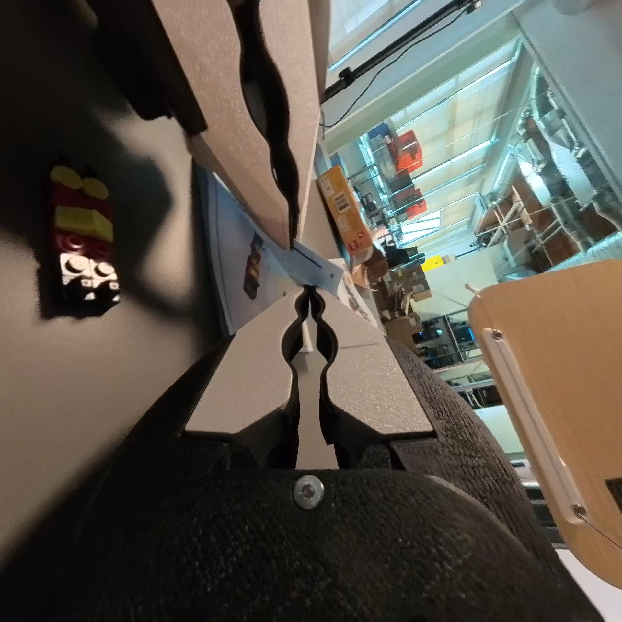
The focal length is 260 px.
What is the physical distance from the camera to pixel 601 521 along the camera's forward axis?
0.896 feet

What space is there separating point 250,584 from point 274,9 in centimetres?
16.1

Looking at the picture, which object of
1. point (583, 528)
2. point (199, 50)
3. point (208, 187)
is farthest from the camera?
point (583, 528)

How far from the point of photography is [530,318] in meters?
0.35

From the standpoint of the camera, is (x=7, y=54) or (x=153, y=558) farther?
(x=7, y=54)

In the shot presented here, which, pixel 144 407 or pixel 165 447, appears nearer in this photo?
pixel 165 447

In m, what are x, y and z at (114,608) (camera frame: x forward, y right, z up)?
(0.038, -0.028, -0.043)

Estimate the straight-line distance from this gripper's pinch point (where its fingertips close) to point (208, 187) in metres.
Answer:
0.09

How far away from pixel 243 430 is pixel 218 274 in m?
0.11

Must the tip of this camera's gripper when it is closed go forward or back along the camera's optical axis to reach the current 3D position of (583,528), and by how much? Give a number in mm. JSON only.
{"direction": "forward", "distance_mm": 117}

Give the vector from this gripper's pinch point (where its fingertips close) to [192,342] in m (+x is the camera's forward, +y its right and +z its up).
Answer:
(-0.029, -0.056, -0.029)

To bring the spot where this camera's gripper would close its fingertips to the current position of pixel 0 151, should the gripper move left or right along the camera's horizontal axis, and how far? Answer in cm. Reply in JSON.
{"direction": "left", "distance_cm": 9.9}

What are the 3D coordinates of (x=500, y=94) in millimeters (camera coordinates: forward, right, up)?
(3766, 2728, 3130)

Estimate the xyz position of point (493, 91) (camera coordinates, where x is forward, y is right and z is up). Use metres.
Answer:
(3.700, 2.593, 3.112)

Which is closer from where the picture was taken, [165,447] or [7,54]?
[165,447]

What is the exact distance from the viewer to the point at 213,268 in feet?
0.50

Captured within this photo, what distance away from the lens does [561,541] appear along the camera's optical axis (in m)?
1.42

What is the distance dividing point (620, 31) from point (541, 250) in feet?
11.39

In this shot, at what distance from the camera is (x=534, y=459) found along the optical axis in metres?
0.30

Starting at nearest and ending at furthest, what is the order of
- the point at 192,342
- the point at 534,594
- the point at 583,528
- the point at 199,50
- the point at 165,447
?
1. the point at 534,594
2. the point at 165,447
3. the point at 199,50
4. the point at 192,342
5. the point at 583,528

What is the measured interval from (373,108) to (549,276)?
3.59 metres

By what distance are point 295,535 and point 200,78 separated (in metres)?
0.13

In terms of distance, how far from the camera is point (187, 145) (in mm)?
171

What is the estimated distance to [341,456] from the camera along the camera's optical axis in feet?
0.69

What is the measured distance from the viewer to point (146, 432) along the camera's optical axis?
0.07 metres

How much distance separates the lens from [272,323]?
103mm

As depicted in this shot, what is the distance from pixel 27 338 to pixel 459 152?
6.21m
